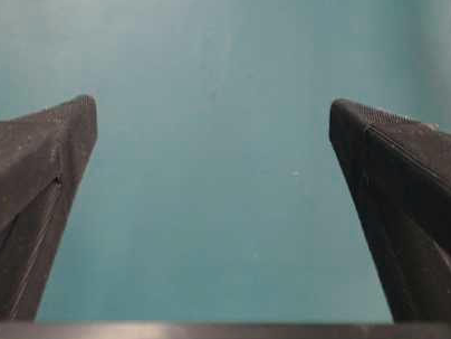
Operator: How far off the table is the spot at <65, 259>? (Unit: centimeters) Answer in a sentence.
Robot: It's 0 centimetres up.
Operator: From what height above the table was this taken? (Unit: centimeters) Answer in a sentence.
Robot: The camera is at 24 centimetres.
